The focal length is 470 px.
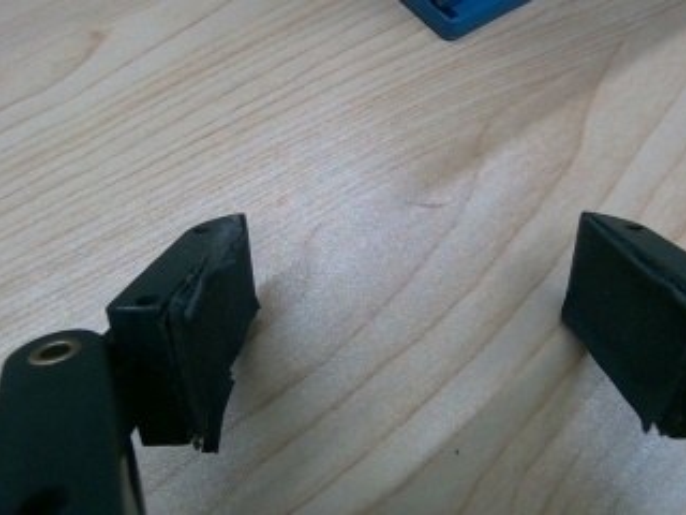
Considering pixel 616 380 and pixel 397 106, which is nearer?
pixel 616 380

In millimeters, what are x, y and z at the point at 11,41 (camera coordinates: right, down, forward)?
(-101, -66, 151)

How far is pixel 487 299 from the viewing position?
0.105 meters

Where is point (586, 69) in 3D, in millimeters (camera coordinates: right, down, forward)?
(72, -56, 132)

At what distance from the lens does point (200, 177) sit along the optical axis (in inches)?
4.92

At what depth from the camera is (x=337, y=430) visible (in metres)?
0.096

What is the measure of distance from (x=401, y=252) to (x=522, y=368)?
1.48 inches

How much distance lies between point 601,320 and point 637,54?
0.101 metres

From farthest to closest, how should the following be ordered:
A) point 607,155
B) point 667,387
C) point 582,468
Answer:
point 607,155 → point 582,468 → point 667,387

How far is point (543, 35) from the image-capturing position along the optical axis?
5.46 inches

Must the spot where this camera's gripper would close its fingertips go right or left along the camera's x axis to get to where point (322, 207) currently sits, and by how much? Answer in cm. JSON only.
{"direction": "left", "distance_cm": 2.4}

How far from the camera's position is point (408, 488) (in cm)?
9.0

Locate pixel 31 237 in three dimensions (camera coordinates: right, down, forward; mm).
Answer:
(-77, -5, 121)

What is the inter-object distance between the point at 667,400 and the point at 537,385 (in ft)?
0.114

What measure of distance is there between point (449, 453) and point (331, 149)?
3.16 inches

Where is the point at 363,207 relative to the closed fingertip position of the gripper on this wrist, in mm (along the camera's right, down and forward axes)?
(-14, -15, 7)

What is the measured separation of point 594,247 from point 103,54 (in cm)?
14.8

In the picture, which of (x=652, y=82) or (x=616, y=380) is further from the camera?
(x=652, y=82)

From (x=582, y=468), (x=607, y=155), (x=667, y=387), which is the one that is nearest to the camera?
(x=667, y=387)

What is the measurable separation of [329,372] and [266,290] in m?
0.024

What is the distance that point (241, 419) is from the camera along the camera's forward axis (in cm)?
9.8

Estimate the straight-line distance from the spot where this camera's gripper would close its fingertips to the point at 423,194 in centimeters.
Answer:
2.0

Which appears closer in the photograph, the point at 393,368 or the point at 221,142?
the point at 393,368

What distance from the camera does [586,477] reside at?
88 mm

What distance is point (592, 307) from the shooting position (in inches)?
3.15

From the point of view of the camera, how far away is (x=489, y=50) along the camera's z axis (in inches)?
5.40

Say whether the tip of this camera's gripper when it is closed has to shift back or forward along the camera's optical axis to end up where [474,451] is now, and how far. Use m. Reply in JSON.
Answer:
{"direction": "back", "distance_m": 0.019}
